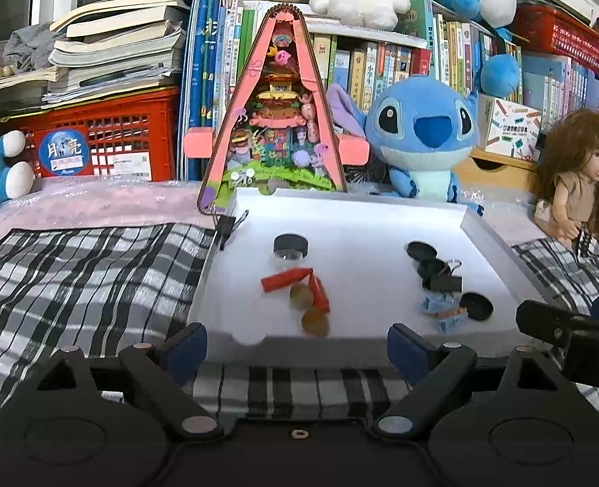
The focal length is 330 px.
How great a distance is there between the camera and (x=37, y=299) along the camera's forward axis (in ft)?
0.740

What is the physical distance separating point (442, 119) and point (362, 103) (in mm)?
167

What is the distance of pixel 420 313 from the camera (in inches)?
10.37

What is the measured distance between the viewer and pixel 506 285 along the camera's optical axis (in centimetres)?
30.5

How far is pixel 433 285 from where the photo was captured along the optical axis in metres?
0.278

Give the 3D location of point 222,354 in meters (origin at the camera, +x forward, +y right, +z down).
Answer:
(0.198, -0.048, 0.069)

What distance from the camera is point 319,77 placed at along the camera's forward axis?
316 millimetres

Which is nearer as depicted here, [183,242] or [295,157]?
[183,242]

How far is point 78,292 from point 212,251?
0.420 feet

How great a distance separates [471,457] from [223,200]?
37.8 centimetres

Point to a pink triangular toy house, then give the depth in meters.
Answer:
(275, 112), 0.357 meters

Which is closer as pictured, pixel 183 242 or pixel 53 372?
pixel 53 372

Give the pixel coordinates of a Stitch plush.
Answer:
(427, 135)

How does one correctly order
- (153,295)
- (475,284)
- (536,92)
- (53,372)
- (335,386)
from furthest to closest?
(536,92) → (475,284) → (153,295) → (335,386) → (53,372)

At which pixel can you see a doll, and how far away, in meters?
[579, 175], 0.405 meters

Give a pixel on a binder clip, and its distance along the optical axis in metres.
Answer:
[228, 229], 0.300 metres

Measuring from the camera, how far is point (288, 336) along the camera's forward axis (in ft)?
0.629

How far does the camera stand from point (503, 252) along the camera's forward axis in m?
0.321

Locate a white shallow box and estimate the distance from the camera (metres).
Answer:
(476, 229), 0.374 metres

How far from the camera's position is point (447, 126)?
13.65 inches

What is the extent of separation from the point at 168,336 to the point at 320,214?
0.228 meters

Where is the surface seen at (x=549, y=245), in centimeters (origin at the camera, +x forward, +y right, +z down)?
(37.1, 34.8, 0.2)

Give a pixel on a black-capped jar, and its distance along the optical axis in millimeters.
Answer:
[290, 247], 317 millimeters
